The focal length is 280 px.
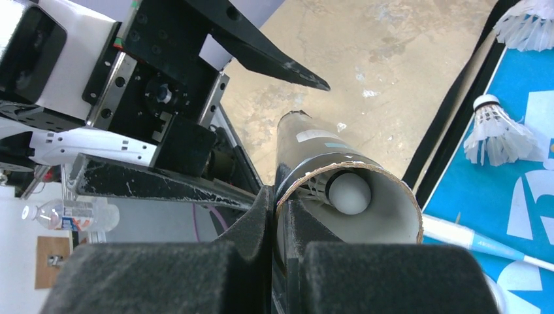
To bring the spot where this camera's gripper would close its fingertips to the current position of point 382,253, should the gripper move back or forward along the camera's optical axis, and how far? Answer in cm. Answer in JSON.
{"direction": "back", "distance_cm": 11.7}

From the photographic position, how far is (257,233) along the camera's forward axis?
84mm

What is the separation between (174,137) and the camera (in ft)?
0.62

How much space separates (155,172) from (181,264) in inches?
6.01

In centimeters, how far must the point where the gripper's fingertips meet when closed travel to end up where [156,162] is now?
8.4

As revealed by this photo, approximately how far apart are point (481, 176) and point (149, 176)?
0.37 metres

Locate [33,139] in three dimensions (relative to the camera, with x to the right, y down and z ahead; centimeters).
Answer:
(-36.2, -3.2, 40.8)

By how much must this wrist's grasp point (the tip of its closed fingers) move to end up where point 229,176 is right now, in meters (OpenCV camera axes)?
(-0.104, 0.015, 0.420)

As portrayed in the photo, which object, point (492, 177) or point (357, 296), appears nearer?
point (357, 296)

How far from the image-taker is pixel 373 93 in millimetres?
461

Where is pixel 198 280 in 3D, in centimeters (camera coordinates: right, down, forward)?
(-0.9, 1.3, 3.1)

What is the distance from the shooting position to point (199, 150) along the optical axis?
8.00 inches

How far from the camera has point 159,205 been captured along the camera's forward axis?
69.5 centimetres

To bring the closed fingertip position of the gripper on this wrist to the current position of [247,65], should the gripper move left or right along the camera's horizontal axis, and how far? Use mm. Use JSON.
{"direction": "left", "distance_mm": 23}

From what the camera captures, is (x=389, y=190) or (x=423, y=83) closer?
(x=389, y=190)

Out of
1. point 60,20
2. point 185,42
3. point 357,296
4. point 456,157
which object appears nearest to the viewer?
point 357,296

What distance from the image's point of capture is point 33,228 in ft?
7.66

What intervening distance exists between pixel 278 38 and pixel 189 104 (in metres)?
0.46

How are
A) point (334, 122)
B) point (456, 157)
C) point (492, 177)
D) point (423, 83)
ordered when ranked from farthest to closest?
point (334, 122) → point (423, 83) → point (456, 157) → point (492, 177)

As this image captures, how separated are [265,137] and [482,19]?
390 mm

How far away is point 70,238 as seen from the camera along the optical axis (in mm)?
2518

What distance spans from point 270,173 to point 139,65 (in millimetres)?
385

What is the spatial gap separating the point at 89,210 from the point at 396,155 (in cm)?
73.5

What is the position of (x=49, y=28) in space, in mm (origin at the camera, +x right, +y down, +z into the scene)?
(-107, -61, 129)

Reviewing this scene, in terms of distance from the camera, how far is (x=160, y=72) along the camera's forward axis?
0.18 meters

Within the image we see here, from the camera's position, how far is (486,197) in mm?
338

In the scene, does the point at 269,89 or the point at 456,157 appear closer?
the point at 456,157
